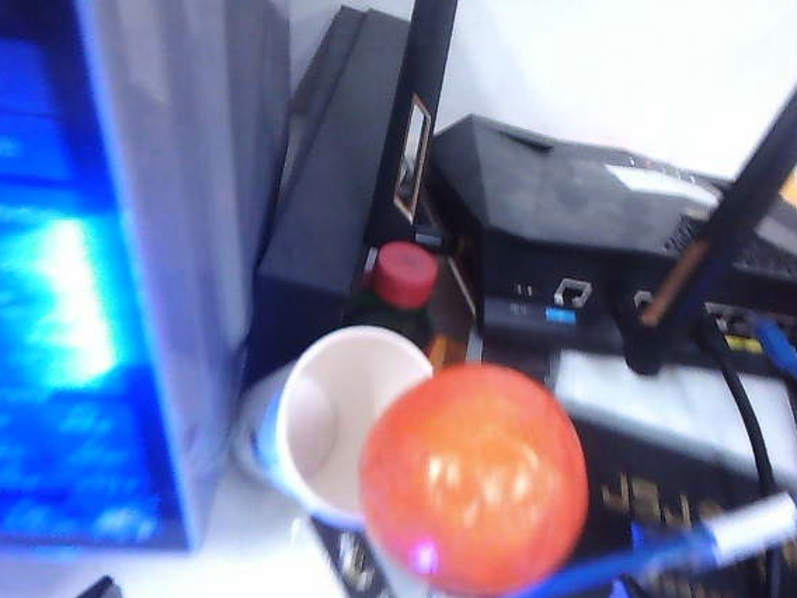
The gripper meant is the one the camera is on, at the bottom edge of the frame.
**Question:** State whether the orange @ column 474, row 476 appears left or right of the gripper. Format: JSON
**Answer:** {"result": "right"}

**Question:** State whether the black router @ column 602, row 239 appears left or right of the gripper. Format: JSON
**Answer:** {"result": "right"}

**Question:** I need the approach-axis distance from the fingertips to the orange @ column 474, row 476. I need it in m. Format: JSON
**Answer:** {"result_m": 0.075}

